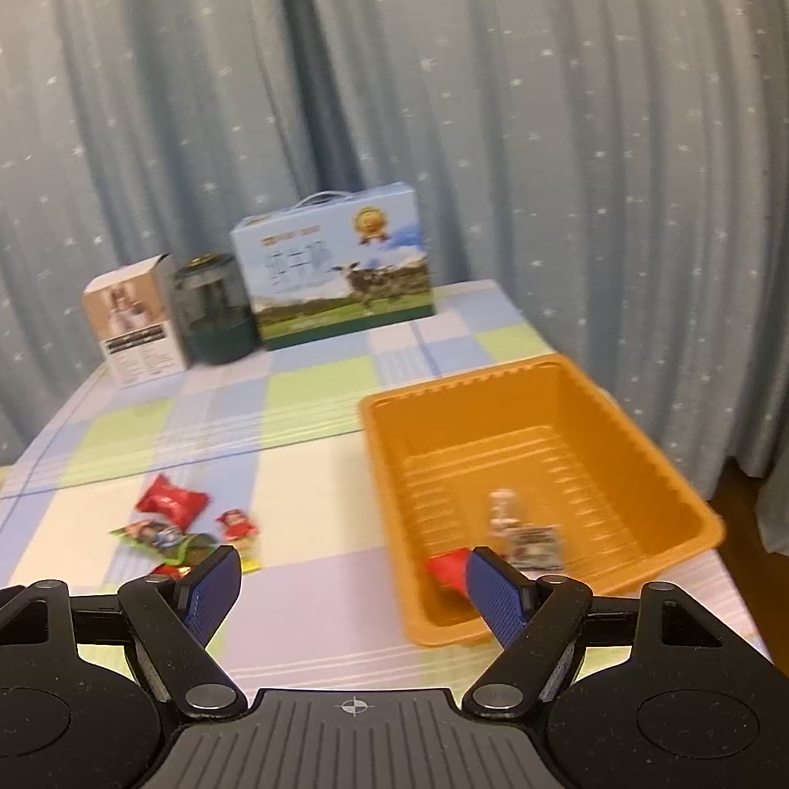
Please say whether the blue milk carton box at column 334, row 267 appears left or right of the orange tray at column 527, row 426 in the photo.

Left.

Does the blue milk carton box at column 334, row 267 have a width below 50 centimetres? Answer yes or no.

Yes.

Should the blue milk carton box at column 334, row 267 go down or up in the frame in order to reach the orange tray at column 527, row 426?

Down.

compared to the orange tray at column 527, row 426, is the blue milk carton box at column 334, row 267 farther from or closer to the camera?

Farther.

